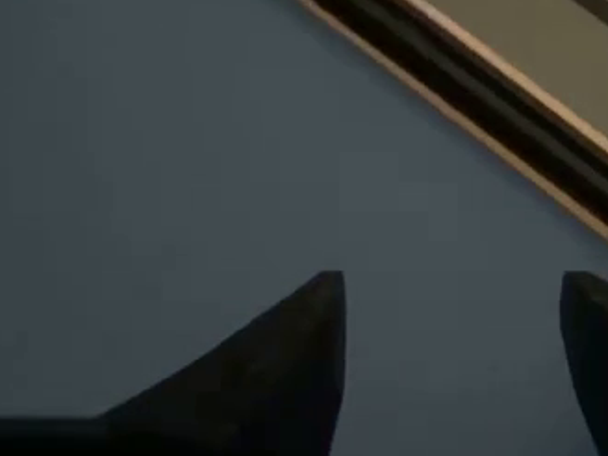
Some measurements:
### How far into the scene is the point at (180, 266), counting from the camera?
Depth: 24.2 cm.

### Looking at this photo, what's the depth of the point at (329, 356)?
Maybe 9.1 cm.

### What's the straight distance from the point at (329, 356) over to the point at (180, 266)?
About 15.9 cm, straight-line.

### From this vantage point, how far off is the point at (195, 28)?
27.1 cm or so.

